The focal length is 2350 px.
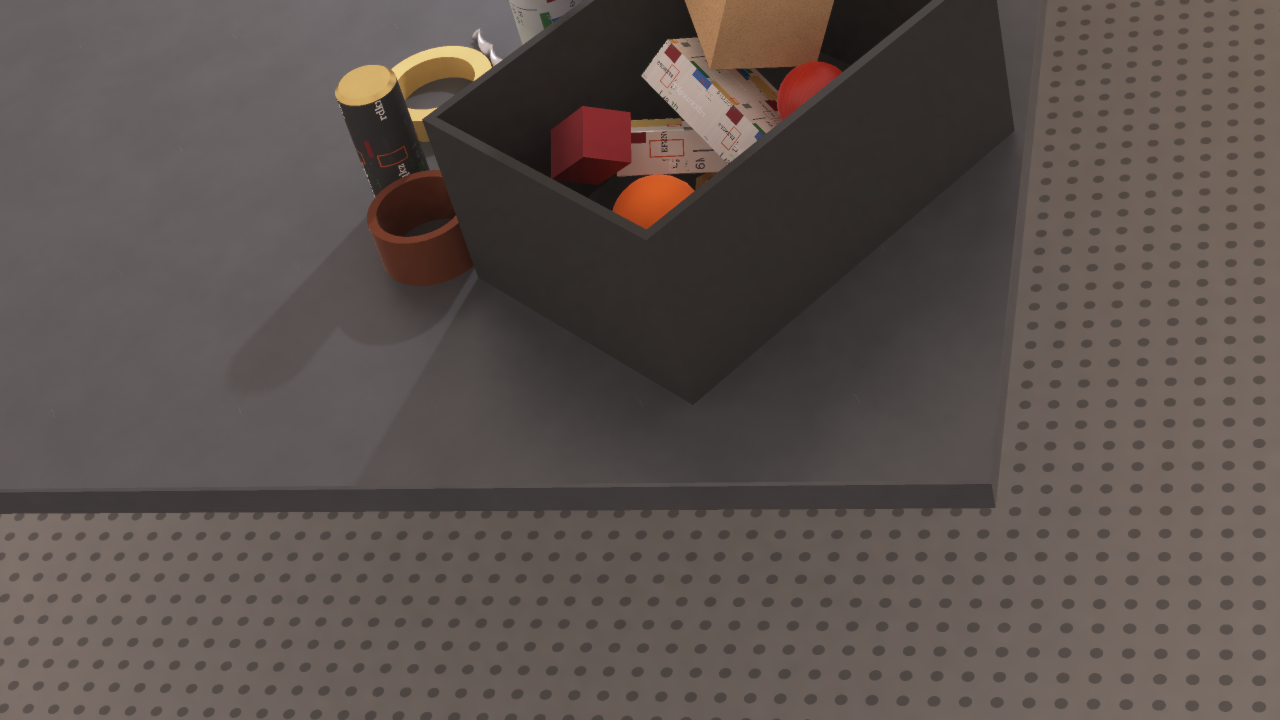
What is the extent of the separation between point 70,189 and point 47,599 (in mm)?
752

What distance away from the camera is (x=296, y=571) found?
8.877 ft

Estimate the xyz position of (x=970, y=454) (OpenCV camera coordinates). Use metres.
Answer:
(0.239, 0.068, 1.699)

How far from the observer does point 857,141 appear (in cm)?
180.4

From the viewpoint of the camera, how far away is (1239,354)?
2631 mm

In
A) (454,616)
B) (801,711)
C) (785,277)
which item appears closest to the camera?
(785,277)

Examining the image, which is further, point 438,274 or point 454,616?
point 454,616

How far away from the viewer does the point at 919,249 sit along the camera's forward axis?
6.123 feet

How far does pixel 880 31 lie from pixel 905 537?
73.6 centimetres

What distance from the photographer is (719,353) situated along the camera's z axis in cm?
179.3

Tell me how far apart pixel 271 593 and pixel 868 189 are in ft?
3.657

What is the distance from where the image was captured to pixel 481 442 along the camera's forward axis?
181.7 cm

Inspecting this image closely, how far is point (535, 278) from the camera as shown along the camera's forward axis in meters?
1.871

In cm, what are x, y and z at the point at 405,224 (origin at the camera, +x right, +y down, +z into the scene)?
(-20.1, -11.6, 201.5)

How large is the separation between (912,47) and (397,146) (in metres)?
0.452

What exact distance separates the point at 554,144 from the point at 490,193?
0.323 feet

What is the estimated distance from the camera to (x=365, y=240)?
2.026m

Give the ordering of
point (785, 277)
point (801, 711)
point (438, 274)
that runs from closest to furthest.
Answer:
point (785, 277) < point (438, 274) < point (801, 711)

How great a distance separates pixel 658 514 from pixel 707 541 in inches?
2.96

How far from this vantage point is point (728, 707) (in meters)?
2.432

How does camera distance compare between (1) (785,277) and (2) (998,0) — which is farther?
(2) (998,0)

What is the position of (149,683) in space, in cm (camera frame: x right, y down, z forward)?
(-54.8, 36.1, 263.0)

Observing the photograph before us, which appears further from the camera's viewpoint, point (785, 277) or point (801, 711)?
point (801, 711)
